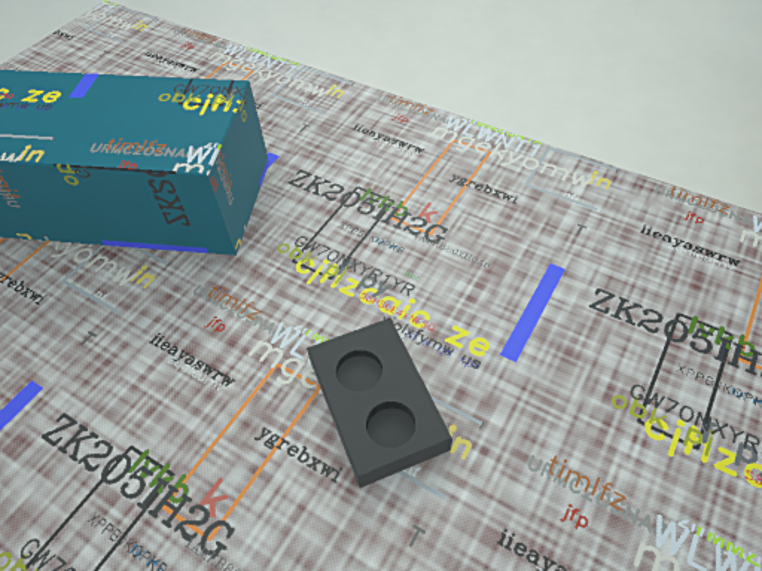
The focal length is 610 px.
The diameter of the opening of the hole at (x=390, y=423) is 2.0cm.
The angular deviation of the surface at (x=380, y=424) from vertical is 89 degrees.
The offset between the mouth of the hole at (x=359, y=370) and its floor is 0.5cm.
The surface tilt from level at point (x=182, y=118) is 0 degrees.
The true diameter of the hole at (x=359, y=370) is 2.0cm.
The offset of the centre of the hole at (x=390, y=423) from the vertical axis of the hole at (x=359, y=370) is 2.8cm.
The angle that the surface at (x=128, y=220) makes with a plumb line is 0 degrees.
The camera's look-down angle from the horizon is 53 degrees.
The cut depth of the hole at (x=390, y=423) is 0.7cm.
